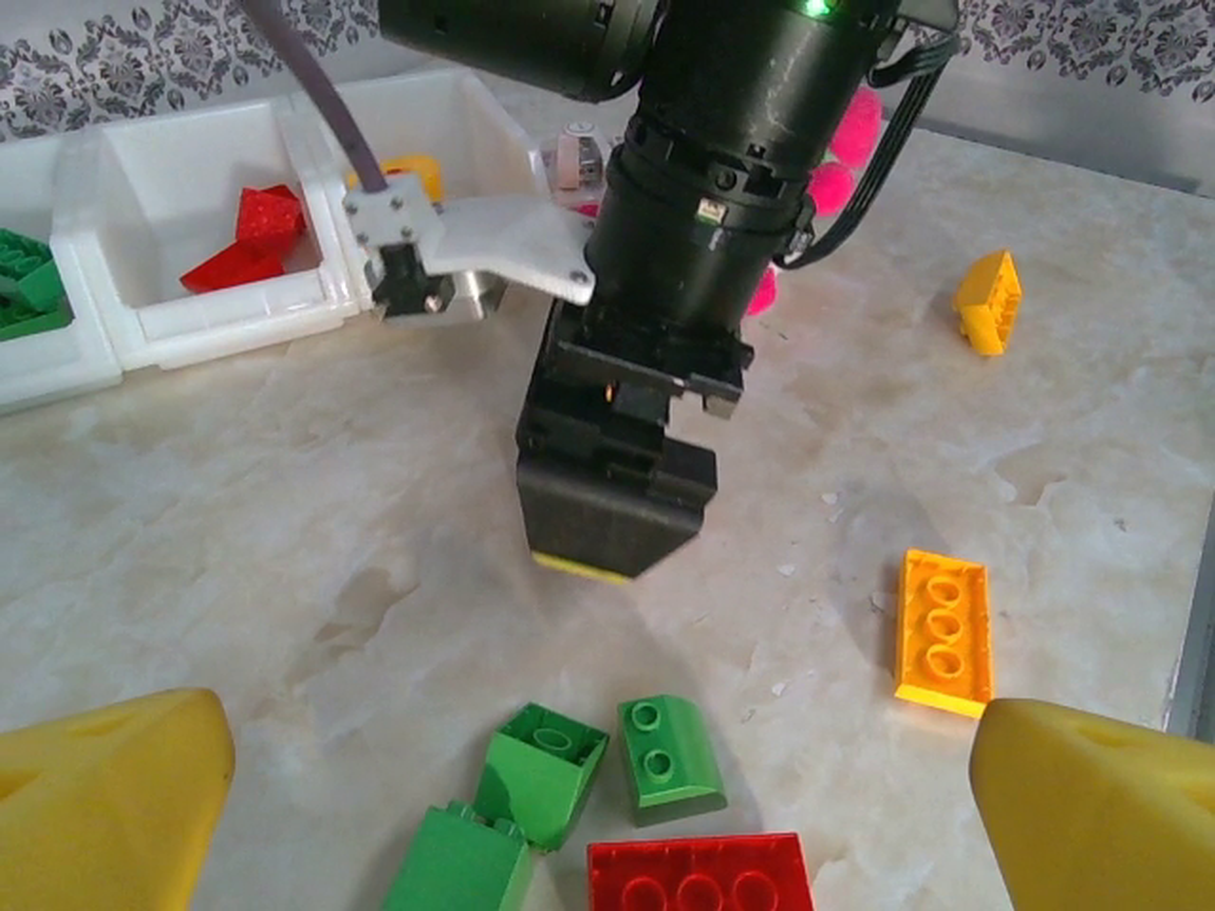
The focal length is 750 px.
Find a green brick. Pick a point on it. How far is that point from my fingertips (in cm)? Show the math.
Where the fingertips would meet: at (601, 734), depth ≈ 9.4 cm
Green brick: at (542, 760), depth ≈ 23.2 cm
Forward = object depth - fingertip depth = 23.2 - 9.4 = 13.8 cm
Right of the fingertips ≈ -1.7 cm
Down from the fingertips ≈ 5.9 cm
Total distance = √(forward² + right² + down²) = √(13.8² + (-1.7)² + 5.9²) = 15.1 cm
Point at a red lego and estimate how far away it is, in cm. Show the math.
Pixel: (741, 872)
Edges: (591, 872), (805, 872)
Apparent span = 805 - 591 = 214 px
True span ≈ 6.3 cm
Distance from the camera = focal length · true span / apparent span = 750 · 6.3 / 214 = 22.1 cm
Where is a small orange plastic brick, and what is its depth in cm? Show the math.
Pixel: (942, 663)
Edges: (898, 633), (990, 633)
Apparent span = 990 - 898 = 92 px
True span ≈ 3.5 cm
Distance from the camera = focal length · true span / apparent span = 750 · 3.5 / 92 = 28.5 cm
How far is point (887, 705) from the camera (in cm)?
27.4
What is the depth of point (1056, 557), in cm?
31.8
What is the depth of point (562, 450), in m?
0.225
